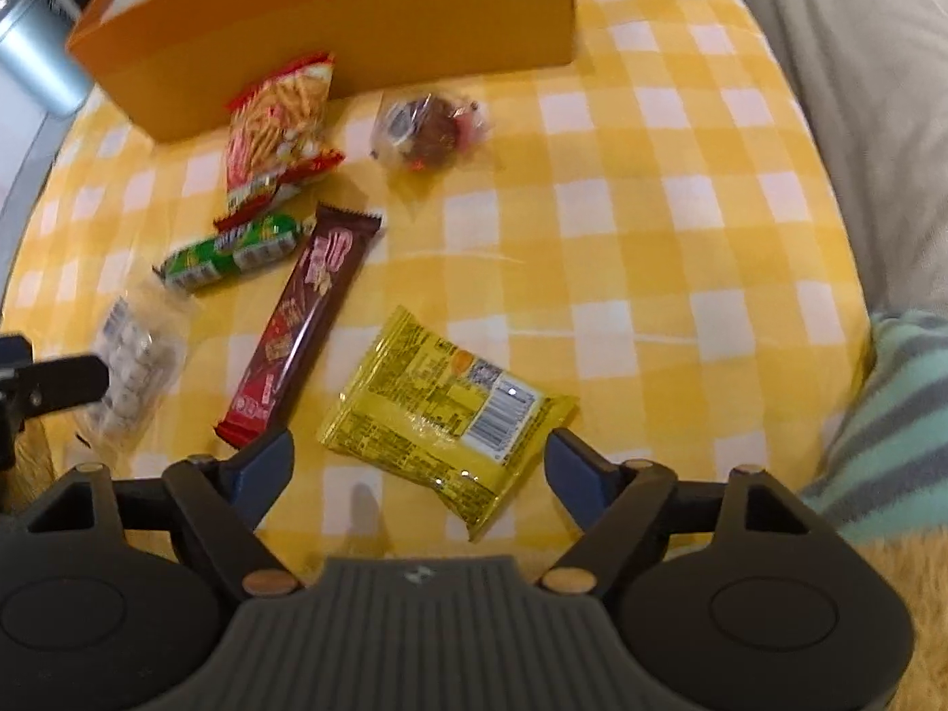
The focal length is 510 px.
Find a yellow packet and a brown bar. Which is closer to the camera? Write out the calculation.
Yellow packet: at (449, 415), depth ~ 19.9 cm
Brown bar: at (299, 333), depth ~ 22.6 cm
Compare the depths: 19.9 < 22.6
Answer: yellow packet
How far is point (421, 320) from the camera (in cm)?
23.0
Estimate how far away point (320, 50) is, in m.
0.256
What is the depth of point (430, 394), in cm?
20.5
